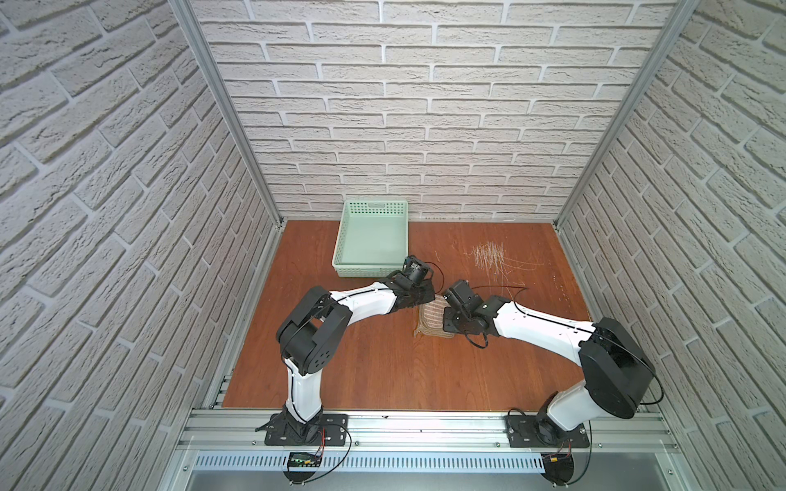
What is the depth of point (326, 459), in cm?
72.0
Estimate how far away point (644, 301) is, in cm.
83.0
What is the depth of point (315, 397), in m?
0.627
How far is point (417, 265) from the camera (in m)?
0.752
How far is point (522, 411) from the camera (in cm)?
77.3
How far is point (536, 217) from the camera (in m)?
1.266
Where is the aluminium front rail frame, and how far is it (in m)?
(405, 441), 0.761 m
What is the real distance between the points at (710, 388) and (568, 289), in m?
0.426
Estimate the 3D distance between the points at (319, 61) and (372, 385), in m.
0.907
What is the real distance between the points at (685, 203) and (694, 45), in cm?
36.9
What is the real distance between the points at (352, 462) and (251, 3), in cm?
113.6
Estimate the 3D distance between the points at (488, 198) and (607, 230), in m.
0.421
